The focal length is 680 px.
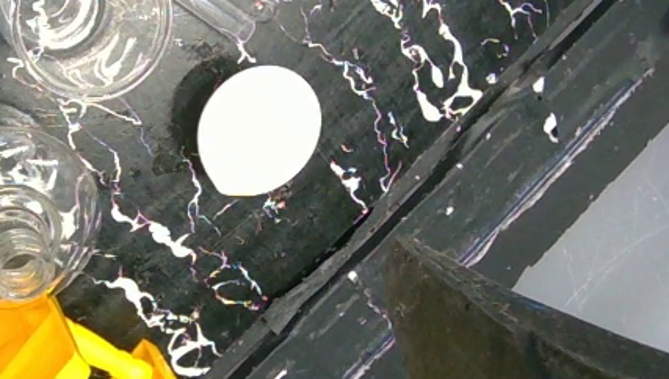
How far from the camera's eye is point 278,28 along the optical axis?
13.34 inches

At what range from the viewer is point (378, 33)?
14.75 inches

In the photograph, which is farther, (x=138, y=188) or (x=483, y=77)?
(x=483, y=77)

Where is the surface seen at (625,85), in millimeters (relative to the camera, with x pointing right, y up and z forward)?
(194, 72, 507)

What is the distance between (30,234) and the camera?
0.760ft

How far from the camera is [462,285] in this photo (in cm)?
11.6

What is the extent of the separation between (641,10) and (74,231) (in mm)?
401

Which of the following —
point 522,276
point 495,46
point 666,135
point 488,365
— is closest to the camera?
point 488,365

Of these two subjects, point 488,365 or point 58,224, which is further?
point 58,224

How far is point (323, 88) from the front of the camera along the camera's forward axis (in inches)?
14.49

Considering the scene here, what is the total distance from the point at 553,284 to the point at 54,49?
0.410 meters

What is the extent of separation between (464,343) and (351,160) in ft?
0.937

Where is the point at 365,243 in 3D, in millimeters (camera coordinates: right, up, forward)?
(17, -32, 425)

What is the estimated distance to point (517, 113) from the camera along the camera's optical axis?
0.459 metres

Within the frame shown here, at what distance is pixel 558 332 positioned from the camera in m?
0.098

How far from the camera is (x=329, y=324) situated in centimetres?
43.6

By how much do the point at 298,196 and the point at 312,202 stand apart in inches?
0.43

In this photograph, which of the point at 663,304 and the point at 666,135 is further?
the point at 663,304

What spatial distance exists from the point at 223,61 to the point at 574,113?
26.4 cm

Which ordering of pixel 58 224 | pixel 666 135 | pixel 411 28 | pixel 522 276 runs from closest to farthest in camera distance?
1. pixel 58 224
2. pixel 411 28
3. pixel 522 276
4. pixel 666 135

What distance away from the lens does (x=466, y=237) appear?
1.557ft

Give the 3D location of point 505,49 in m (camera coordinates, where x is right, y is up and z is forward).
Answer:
(0.099, 0.085, 0.432)

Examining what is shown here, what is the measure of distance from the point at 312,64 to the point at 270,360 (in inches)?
7.23
